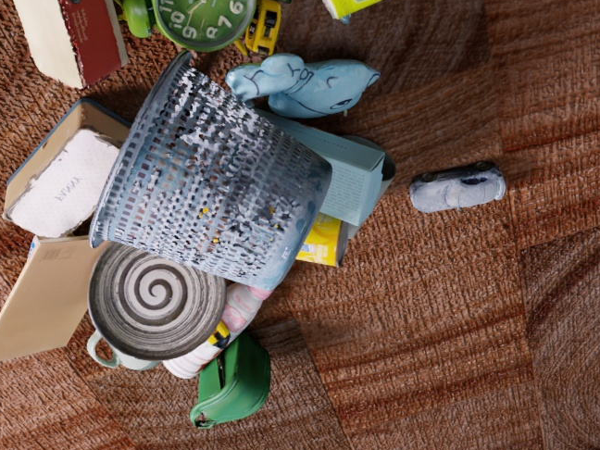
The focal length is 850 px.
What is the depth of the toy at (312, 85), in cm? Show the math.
Opposite edges: (225, 76), (365, 90)
Actual size parallel to the image plane ≈ 15.6 cm
Size in the image = √((365 − 225)² + (90 − 76)²) = 141 px
Distance from the camera = focal length × actual size ÷ size in the image = 850 × 15.6 ÷ 141 = 94.0 cm
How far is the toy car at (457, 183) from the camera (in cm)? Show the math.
Opposite edges: (409, 198), (504, 178)
Actual size parallel to the image plane ≈ 12.5 cm
Size in the image = √((504 − 409)² + (198 − 178)²) = 97 px
Distance from the camera = focal length × actual size ÷ size in the image = 850 × 12.5 ÷ 97 = 109.5 cm
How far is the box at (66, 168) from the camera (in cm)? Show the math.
Opposite edges: (97, 103), (32, 233)
Actual size parallel to the image plane ≈ 16.8 cm
Size in the image = √((97 − 32)² + (233 − 103)²) = 145 px
Distance from the camera = focal length × actual size ÷ size in the image = 850 × 16.8 ÷ 145 = 98.5 cm
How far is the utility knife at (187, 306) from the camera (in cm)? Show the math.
Opposite edges: (127, 313), (222, 313)
Actual size parallel to the image plane ≈ 12.5 cm
Size in the image = 222 − 127 = 95 px
Distance from the camera = focal length × actual size ÷ size in the image = 850 × 12.5 ÷ 95 = 111.8 cm
